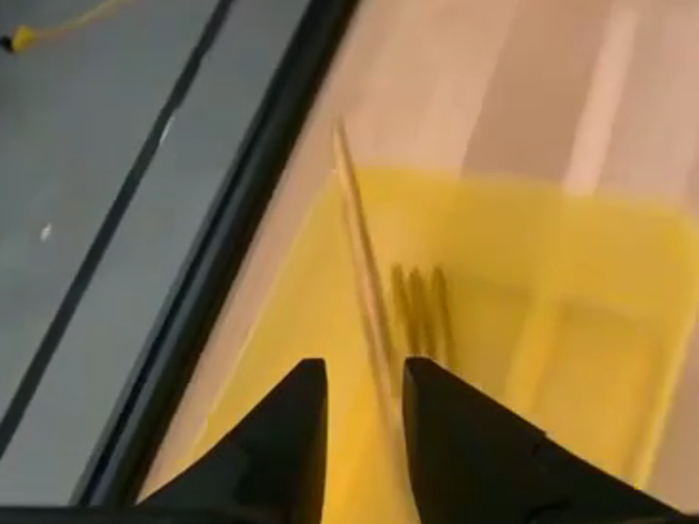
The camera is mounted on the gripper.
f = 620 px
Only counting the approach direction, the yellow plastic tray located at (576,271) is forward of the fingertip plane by 114 millimeters.
